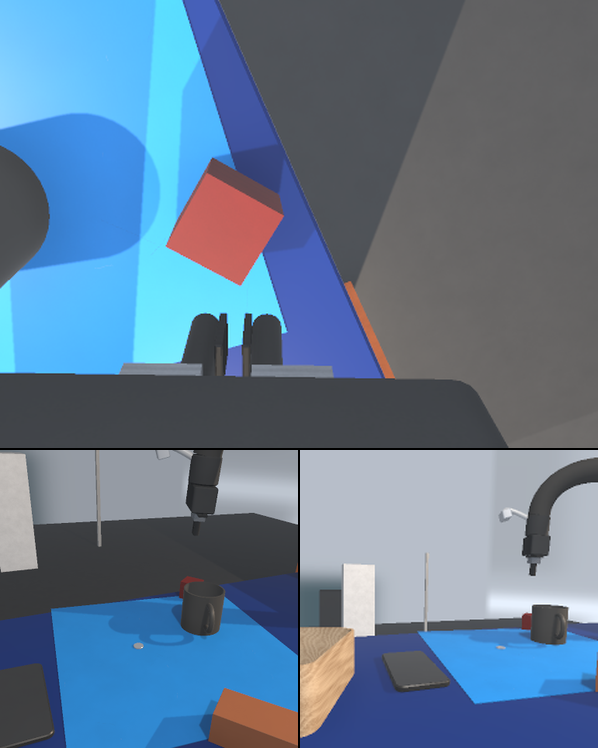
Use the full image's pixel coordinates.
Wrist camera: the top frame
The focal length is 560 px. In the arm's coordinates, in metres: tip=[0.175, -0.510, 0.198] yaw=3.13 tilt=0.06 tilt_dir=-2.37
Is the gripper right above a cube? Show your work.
Cube: pixel (226, 222)
Going straight down, the gripper lands at: (240, 225)
Error right in the image ≈ -0.007 m
Error up in the image ≈ 0.002 m
Image right, in the arm's axes = (cos(yaw), sin(yaw)) = (cos(3.13), sin(3.13)) = (-1.000, 0.012)
Image up, in the arm's axes = (-sin(yaw), cos(yaw)) = (-0.012, -1.000)
Move = error right × image right + error up × image up = -0.007 × (-1.000, 0.012) + 0.002 × (-0.012, -1.000) = (0.007, -0.002) m
New position = tip + move = (0.175, -0.510) + (0.007, -0.002) = (0.182, -0.512) m
Distance to move = √(0.007² + (-0.002)²) = 0.007 m
Lined up (within 0.02 m)? 0.007 < 0.02, so yes
